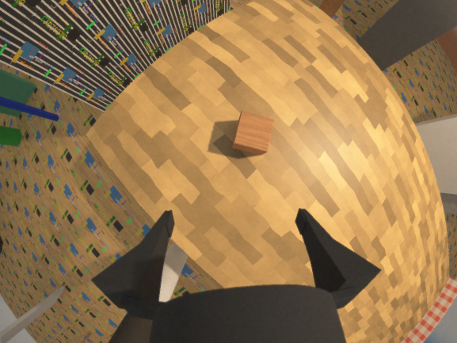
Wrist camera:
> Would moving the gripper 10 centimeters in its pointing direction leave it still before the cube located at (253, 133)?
Yep.
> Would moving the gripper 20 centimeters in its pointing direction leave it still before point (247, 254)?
Nope.
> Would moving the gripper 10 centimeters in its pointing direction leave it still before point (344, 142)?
Yep.
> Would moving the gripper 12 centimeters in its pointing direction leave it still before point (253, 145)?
Yep.
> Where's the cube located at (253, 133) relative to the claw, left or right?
Right.
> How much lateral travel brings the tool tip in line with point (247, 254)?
Right: 4.3 centimeters.
